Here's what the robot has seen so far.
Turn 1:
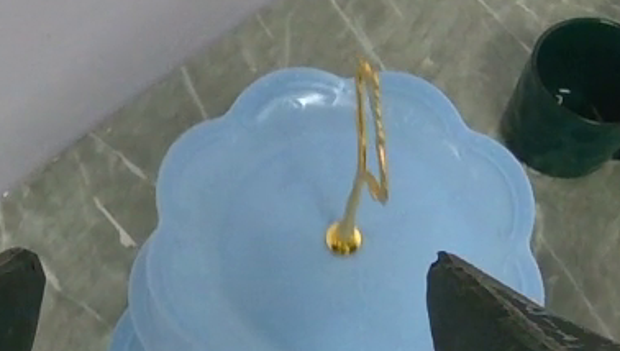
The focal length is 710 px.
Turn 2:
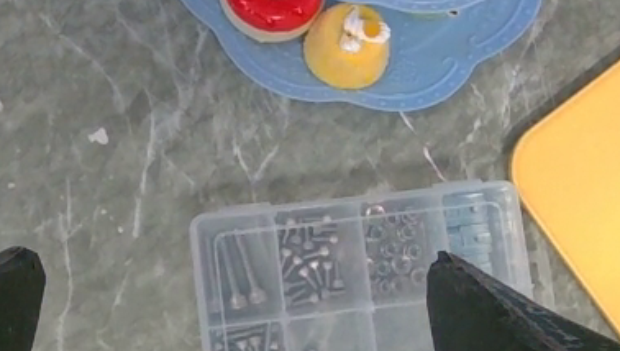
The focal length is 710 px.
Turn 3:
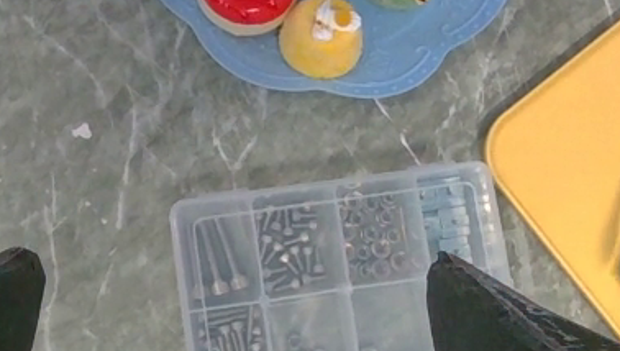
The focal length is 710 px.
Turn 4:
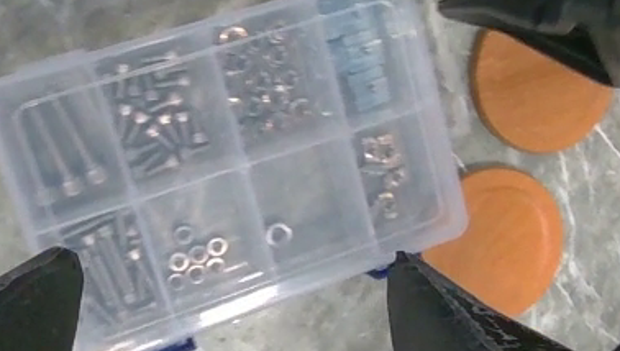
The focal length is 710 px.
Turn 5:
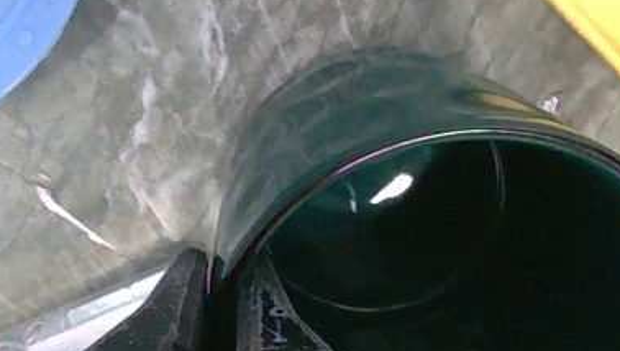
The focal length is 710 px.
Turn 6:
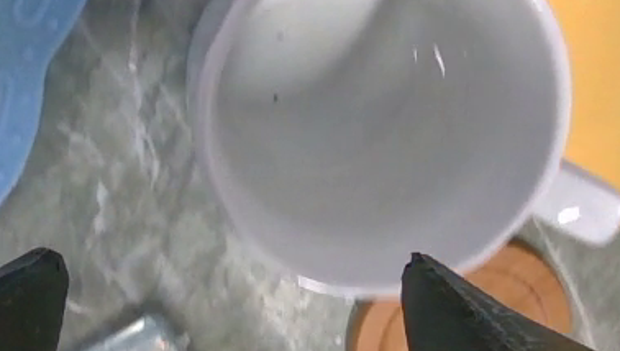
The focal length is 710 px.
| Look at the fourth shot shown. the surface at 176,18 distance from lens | 34.5 centimetres |
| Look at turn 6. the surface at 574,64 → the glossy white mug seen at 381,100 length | 7.9 centimetres |
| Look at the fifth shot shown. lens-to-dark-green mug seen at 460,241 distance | 19.6 centimetres |
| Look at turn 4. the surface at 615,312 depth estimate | 44.7 centimetres |
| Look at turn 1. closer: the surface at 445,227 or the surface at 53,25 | the surface at 445,227 |
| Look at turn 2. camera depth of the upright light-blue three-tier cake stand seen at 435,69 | 47.8 centimetres |
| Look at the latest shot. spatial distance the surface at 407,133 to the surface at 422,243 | 4.7 centimetres |
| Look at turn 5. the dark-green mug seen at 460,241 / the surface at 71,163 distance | 10.8 centimetres |
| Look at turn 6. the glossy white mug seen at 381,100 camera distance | 23.3 centimetres |
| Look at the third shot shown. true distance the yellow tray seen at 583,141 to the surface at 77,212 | 34.9 centimetres |
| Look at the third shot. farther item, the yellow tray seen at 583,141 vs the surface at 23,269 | the yellow tray seen at 583,141 |
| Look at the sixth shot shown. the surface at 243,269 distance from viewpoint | 26.2 centimetres |
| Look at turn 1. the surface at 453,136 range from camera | 30.6 centimetres |
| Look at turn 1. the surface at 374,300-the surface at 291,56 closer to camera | the surface at 374,300 |
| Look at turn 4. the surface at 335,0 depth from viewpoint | 32.8 centimetres |
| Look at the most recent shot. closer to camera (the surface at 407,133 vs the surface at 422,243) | the surface at 422,243 |
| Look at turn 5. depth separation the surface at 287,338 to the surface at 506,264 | 9.1 centimetres |
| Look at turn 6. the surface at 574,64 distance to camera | 26.1 centimetres |
